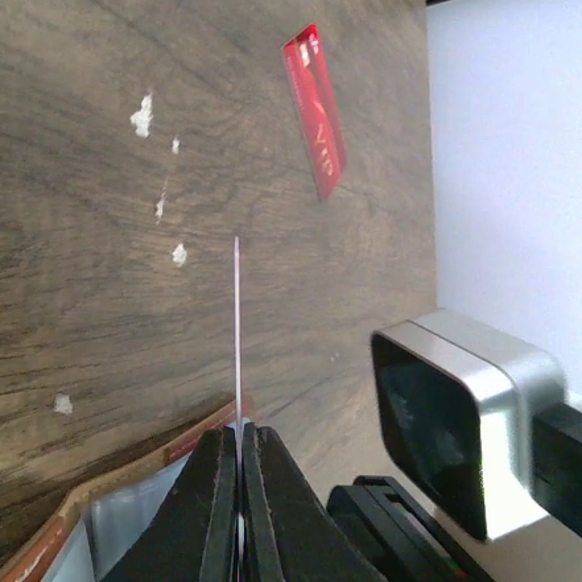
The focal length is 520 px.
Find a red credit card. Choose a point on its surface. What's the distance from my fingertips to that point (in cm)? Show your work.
Where the fingertips would meet: at (239, 458), depth ≈ 9.5 cm
Red credit card: at (302, 53), depth ≈ 26.9 cm
Forward = object depth - fingertip depth = 26.9 - 9.5 = 17.4 cm
Right of the fingertips ≈ 3.4 cm
Down from the fingertips ≈ -14.8 cm
Distance = √(forward² + right² + down²) = √(17.4² + 3.4² + (-14.8)²) = 23.1 cm
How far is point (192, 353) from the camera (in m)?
0.177
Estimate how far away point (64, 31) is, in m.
0.132
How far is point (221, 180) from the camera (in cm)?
19.7
